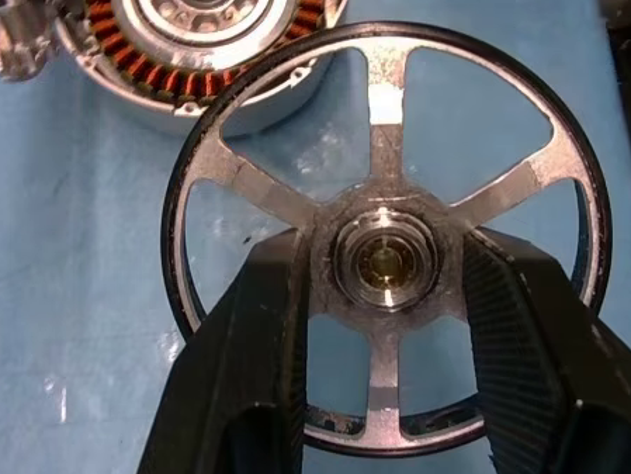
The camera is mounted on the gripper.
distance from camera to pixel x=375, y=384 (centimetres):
10.5
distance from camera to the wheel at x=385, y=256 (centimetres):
9.9
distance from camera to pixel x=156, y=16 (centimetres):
16.4
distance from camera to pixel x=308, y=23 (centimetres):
16.7
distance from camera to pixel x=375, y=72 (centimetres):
9.6
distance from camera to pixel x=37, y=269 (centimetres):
17.9
